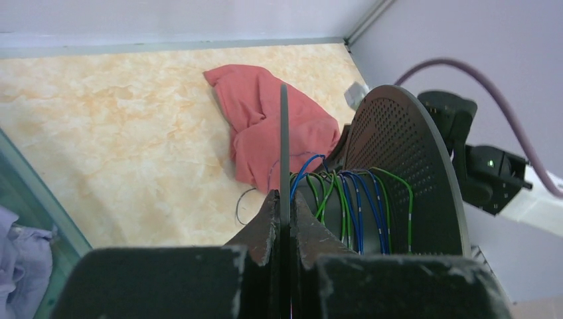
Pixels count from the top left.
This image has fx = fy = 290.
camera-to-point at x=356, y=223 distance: 15.3cm.
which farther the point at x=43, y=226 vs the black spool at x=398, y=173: The point at x=43, y=226.
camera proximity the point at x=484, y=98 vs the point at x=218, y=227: The point at x=218, y=227.
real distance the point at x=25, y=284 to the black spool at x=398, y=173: 42.1cm.
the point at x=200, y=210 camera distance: 47.3cm.
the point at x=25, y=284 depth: 32.5cm.
